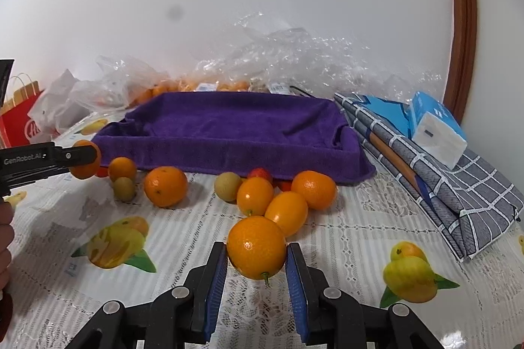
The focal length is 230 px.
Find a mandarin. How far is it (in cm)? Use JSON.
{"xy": [165, 186], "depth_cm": 19.1}
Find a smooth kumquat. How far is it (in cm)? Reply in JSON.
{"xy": [256, 247], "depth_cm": 10.6}
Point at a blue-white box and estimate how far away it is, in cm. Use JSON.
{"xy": [435, 131], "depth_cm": 24.5}
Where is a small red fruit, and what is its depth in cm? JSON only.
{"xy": [260, 173], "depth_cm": 21.4}
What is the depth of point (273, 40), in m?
0.46
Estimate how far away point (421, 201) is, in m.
0.20
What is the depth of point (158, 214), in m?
0.20
